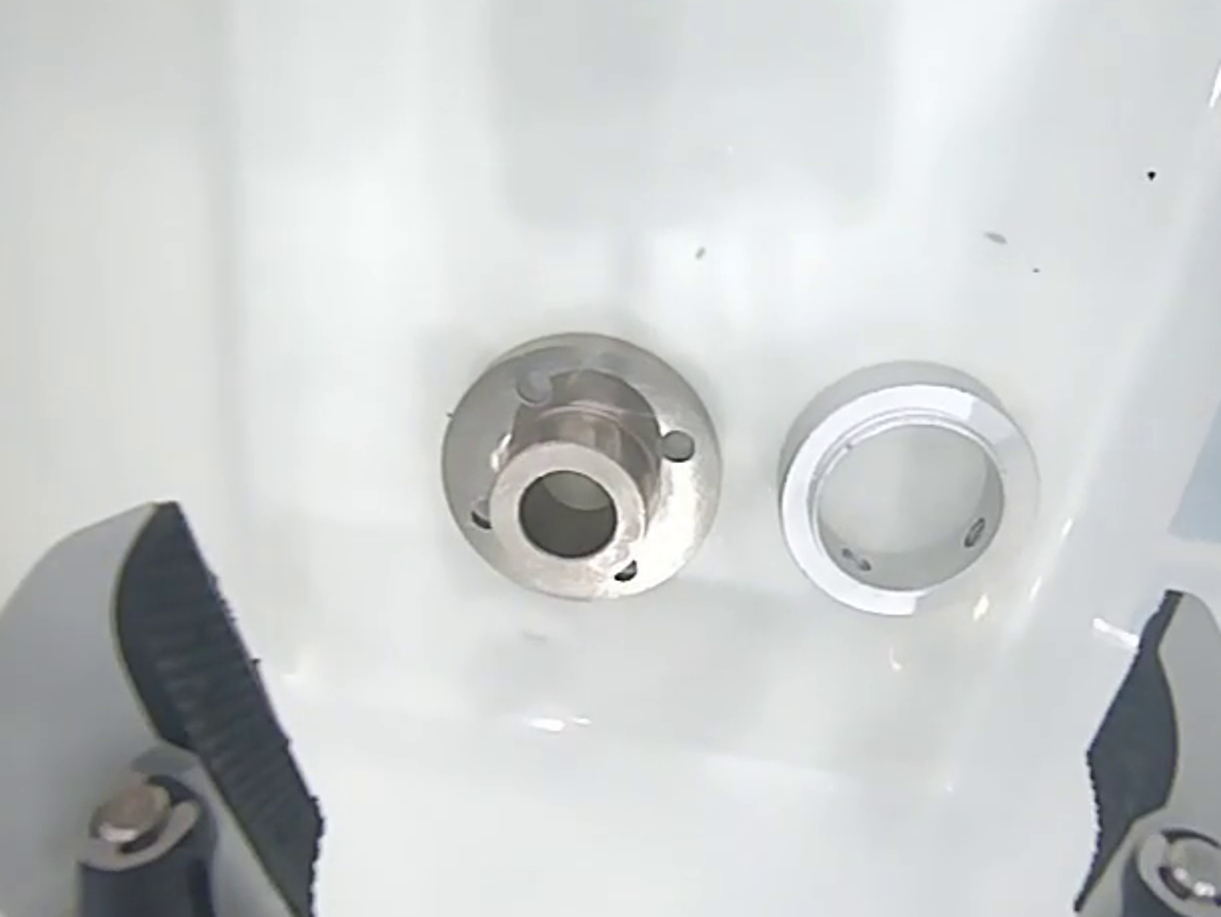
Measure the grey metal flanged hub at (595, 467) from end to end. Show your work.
Real size ≈ 5.5 cm
Edge pixels: (443, 467), (719, 467)
Apparent size = 719 − 443 = 276 px
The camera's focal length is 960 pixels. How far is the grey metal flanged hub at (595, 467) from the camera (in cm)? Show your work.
Depth = focal length × real size ÷ apparent size = 960 × 5.5 ÷ 276 = 19.1 cm
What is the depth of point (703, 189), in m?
0.173
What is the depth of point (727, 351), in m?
0.187
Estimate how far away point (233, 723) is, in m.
0.103
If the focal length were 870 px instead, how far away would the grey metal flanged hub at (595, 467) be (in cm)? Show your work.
Depth = focal length × real size ÷ apparent size = 870 × 5.5 ÷ 276 = 17.3 cm
